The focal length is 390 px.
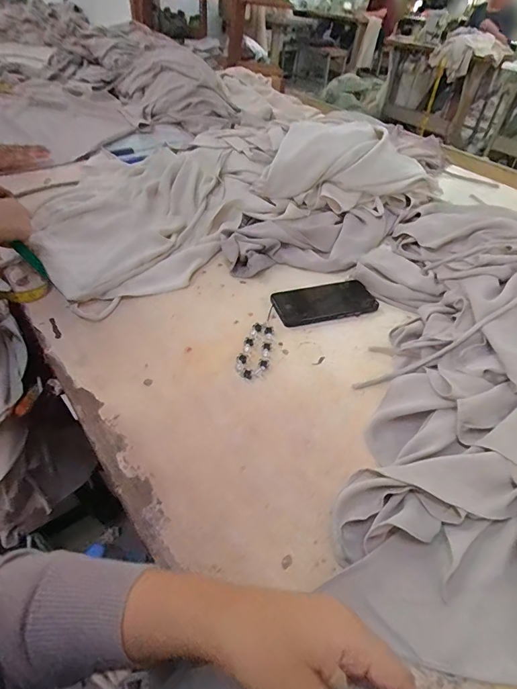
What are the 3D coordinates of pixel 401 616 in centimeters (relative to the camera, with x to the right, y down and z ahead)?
(12.1, 23.1, 33.3)

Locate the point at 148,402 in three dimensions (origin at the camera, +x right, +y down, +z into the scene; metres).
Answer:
(-0.135, 0.071, 0.480)

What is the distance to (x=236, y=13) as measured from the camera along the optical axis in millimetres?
1627

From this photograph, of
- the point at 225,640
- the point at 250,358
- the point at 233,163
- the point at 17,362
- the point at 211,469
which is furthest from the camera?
the point at 233,163

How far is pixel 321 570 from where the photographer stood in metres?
0.356

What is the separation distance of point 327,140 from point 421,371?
52.7cm

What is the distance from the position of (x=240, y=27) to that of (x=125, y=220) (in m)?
1.461

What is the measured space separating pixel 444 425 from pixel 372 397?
8.9 cm

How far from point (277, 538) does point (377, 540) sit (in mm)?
93

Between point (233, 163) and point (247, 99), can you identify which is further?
point (247, 99)

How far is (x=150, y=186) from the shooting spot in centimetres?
81.0

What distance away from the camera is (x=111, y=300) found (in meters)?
0.608

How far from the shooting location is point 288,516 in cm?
39.2

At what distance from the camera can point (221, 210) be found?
2.519 feet

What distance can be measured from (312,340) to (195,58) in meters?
1.356

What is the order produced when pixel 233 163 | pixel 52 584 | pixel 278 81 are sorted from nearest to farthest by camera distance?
pixel 52 584 → pixel 233 163 → pixel 278 81

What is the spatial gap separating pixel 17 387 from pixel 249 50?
6.202 feet

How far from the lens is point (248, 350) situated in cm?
53.9

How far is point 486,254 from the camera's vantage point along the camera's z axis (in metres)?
0.613

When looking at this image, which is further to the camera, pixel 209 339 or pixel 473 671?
pixel 209 339

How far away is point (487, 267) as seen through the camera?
0.599 metres

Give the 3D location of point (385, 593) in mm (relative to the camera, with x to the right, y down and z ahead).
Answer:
(111, 218, 343)

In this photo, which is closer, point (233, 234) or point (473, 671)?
point (473, 671)
